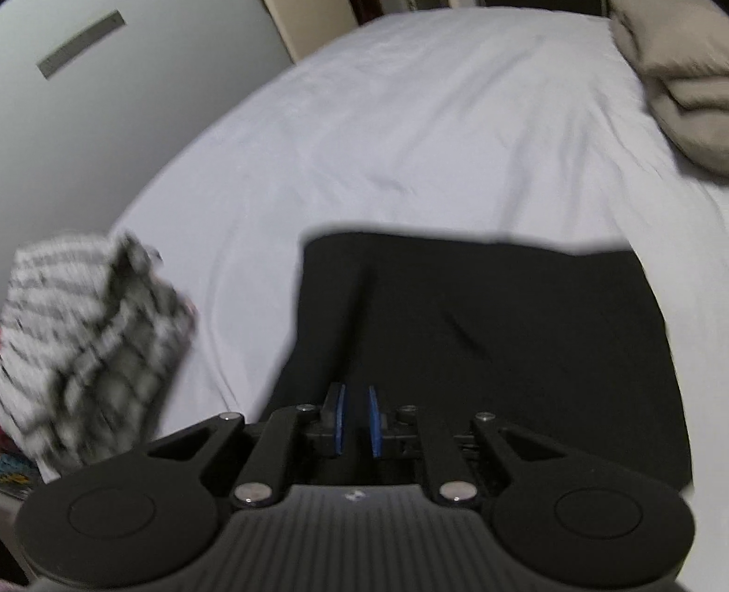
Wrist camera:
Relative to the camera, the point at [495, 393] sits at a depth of 0.157 metres.
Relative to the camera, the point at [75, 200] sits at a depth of 0.946 metres.
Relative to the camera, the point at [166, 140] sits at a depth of 1.197 metres.
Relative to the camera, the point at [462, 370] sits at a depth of 0.169 metres.
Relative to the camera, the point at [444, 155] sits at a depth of 0.333 metres.
